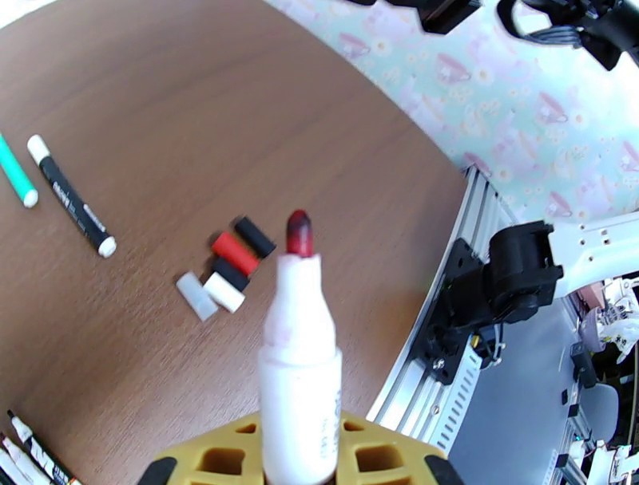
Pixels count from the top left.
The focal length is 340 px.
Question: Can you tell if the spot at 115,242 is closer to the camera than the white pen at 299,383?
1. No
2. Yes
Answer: 1. No

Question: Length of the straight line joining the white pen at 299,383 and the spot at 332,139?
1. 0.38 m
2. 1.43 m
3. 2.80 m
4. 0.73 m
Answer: 1. 0.38 m

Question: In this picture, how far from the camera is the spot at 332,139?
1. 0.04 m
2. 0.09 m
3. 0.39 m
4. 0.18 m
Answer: 3. 0.39 m

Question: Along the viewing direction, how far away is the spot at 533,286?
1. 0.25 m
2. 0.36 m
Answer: 1. 0.25 m

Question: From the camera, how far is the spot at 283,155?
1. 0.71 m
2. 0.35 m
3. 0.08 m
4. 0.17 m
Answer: 2. 0.35 m

